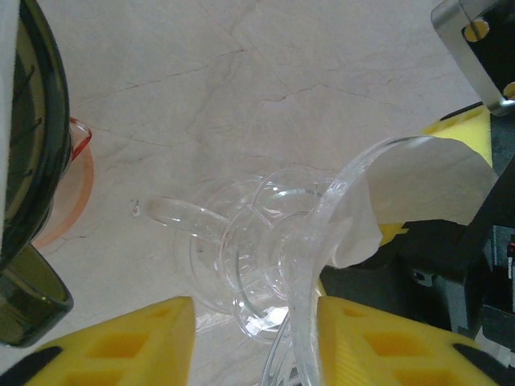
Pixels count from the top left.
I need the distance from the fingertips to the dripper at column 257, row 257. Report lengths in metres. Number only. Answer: 0.176
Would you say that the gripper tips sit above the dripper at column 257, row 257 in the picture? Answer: no
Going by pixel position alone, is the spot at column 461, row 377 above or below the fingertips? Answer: below
